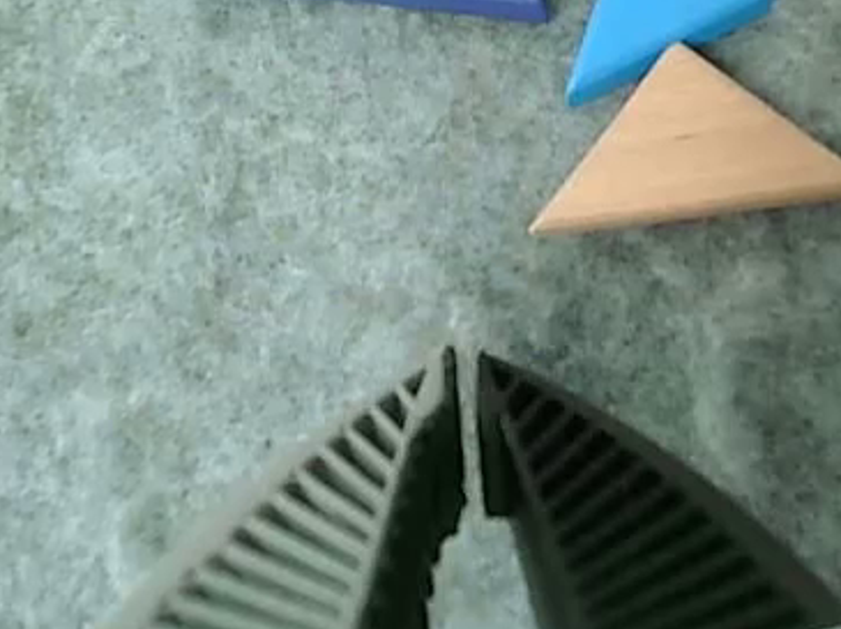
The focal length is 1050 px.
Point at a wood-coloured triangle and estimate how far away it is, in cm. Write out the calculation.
Position in the image: (699, 153)
Endpoints: (681, 44), (704, 217)
Apparent size = √((704 − 681)² + (217 − 44)²) = 175 px
Real size ≈ 2.5 cm
Distance from the camera = focal length × real size ÷ apparent size = 1050 × 2.5 ÷ 175 = 15.0 cm
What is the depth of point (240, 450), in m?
0.156
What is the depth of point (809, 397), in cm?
14.6
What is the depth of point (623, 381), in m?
0.152
